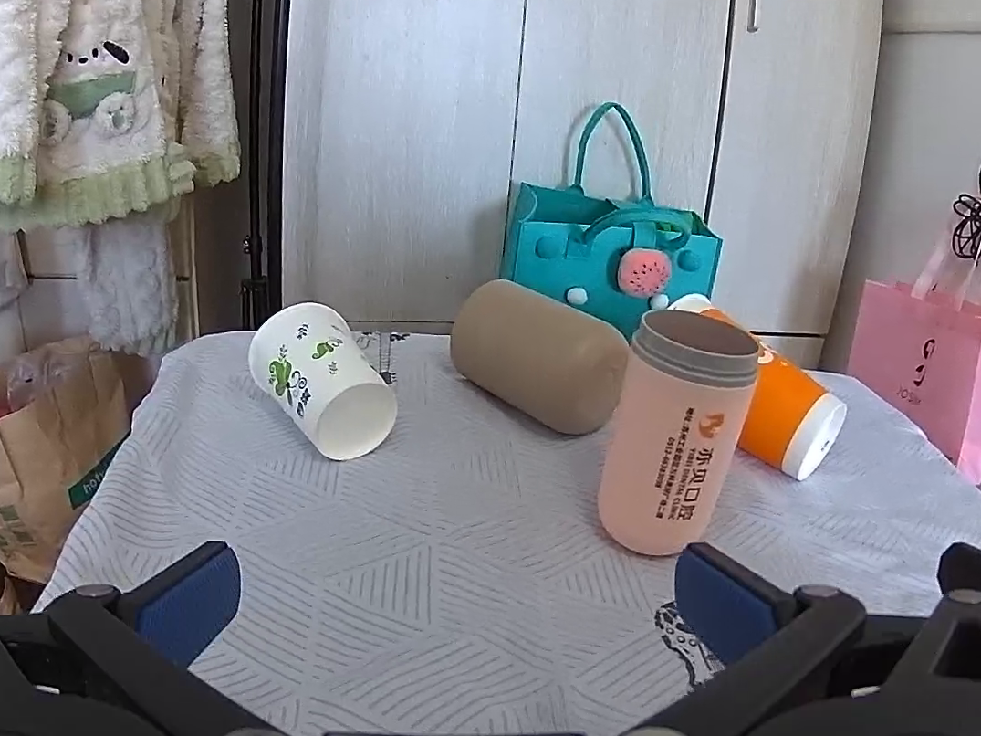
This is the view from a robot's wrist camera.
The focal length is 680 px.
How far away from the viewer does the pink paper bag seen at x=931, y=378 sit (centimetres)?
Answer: around 85.6 cm
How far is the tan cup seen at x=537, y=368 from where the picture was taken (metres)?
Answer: around 0.416 m
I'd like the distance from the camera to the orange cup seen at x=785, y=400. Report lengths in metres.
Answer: around 0.397 m
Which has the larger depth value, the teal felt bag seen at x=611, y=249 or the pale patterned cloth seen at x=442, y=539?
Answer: the teal felt bag
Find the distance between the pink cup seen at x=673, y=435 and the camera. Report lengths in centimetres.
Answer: around 29.2 cm
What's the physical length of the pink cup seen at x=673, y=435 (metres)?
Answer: around 0.121 m
